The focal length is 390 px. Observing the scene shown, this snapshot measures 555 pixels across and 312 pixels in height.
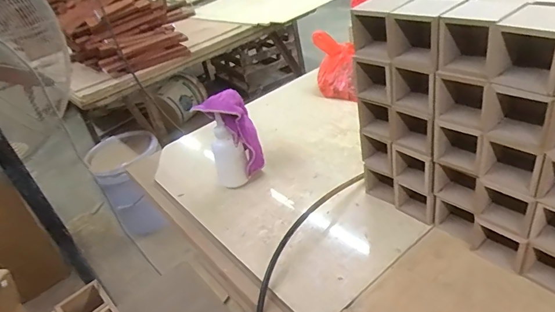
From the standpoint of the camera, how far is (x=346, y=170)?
710 millimetres

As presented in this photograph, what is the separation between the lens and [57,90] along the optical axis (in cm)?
115.5

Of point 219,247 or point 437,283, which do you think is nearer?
point 437,283

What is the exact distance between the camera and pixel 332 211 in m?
0.635

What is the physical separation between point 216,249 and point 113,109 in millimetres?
2376

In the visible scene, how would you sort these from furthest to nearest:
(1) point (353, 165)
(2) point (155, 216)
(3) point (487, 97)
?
(2) point (155, 216)
(1) point (353, 165)
(3) point (487, 97)

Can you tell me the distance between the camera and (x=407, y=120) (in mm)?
531

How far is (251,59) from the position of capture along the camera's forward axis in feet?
8.186

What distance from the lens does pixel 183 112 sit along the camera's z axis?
7.601 feet

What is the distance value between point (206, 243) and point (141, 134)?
1236 mm

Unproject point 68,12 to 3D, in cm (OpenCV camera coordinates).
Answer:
(-78.5, -53.9, 147.5)

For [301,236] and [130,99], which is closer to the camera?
[301,236]

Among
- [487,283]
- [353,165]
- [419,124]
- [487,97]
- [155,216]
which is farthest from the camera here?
[155,216]

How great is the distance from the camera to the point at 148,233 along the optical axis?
1.711 m

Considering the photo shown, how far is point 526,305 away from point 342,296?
8.24 inches

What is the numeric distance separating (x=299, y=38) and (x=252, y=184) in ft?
5.300

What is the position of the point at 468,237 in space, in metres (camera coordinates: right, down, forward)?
(0.260, 0.111, 0.535)

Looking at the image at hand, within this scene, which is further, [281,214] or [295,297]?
[281,214]

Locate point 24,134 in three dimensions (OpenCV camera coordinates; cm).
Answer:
(-72.8, -6.1, 113.1)

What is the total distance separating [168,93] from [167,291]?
168.1 cm

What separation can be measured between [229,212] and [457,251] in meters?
0.365

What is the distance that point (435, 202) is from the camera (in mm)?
545

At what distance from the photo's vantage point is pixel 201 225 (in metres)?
0.678
